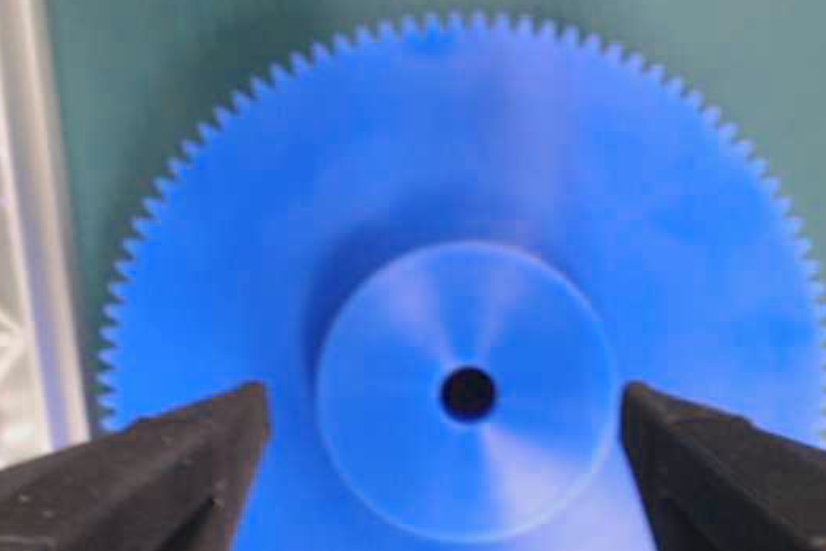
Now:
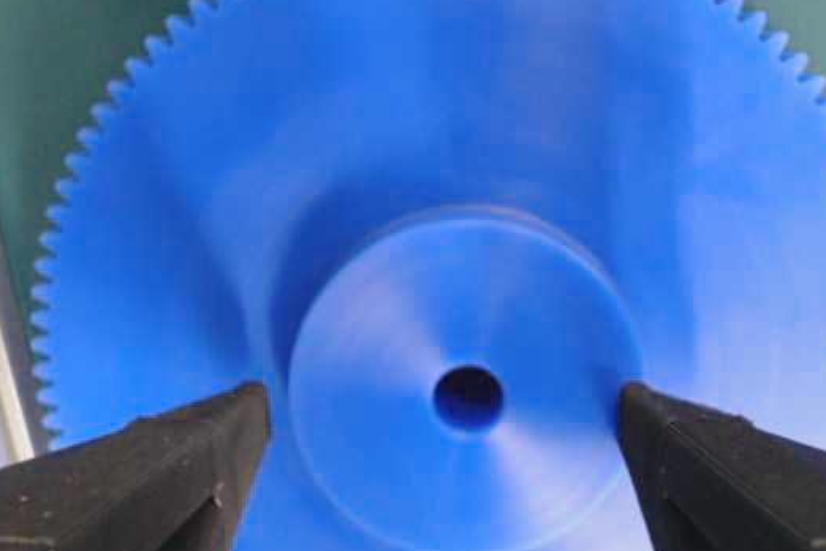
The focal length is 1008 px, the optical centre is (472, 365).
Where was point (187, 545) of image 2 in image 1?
on the gripper
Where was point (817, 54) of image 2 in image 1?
[755, 136]
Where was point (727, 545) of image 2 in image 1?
on the gripper
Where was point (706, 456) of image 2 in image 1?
on the gripper
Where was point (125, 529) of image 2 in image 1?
on the gripper
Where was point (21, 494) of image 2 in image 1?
on the gripper
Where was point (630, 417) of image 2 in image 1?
on the gripper
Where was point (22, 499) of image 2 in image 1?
on the gripper
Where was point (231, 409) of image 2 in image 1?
on the gripper
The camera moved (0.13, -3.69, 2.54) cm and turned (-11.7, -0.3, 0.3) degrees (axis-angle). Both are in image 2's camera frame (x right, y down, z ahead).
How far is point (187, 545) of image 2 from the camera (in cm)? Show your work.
In image 1: it moves with the camera, so can't triangulate
Estimated depth ≈ 13.9 cm
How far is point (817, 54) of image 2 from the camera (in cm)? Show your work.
In image 1: (755, 136)
Lens distortion: small
With the camera's turn undone = (755, 136) rotated by (11.7, 0.3, -0.3) degrees = (779, -97)
Shift in y = -97 - 54 = -151 px
Pixels from centre = -97 - 365 = -462 px
Depth = (focal length * move down - pixels from centre * move ahead) / shift = (1008 * (-3.69) - (-462) * 2.54) / (-151) = (-3719.52 - (-1173.48)) / (-151) = -2546.04 / (-151) = 16.9 cm
